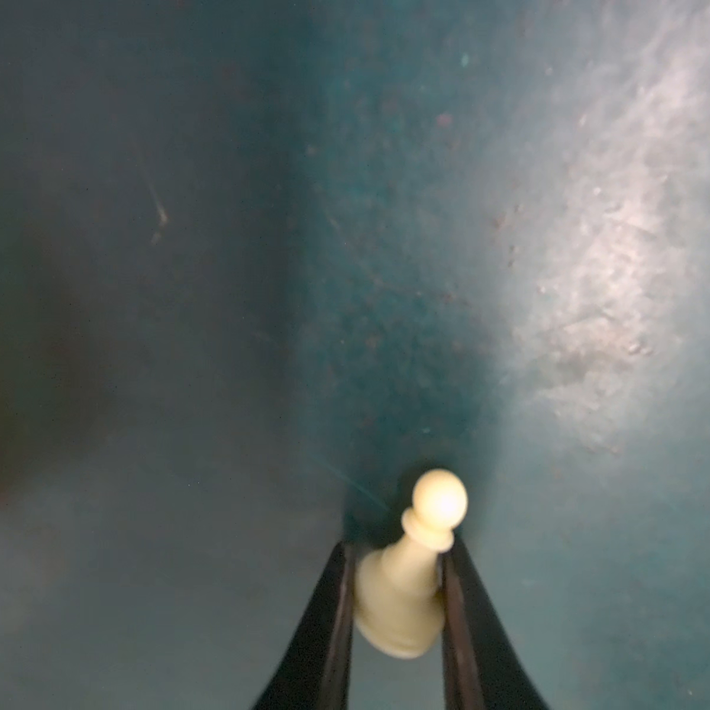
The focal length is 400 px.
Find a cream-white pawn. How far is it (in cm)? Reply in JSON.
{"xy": [399, 607], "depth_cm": 8.5}
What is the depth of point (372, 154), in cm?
6.3
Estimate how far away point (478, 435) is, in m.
0.081
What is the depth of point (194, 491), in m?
0.093
